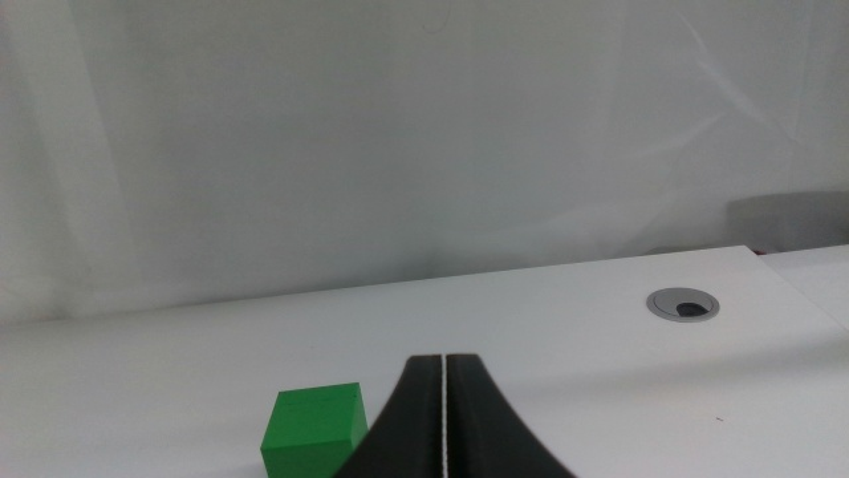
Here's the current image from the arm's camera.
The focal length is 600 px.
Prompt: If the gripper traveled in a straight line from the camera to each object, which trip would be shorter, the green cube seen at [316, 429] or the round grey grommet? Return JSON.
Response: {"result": "the green cube"}

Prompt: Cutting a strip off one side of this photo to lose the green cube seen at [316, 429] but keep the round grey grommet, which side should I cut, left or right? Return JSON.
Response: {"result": "left"}

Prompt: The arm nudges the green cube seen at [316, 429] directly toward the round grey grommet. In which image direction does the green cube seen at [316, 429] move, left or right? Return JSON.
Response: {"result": "right"}

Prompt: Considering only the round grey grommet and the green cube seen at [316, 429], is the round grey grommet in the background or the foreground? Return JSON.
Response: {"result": "the background"}

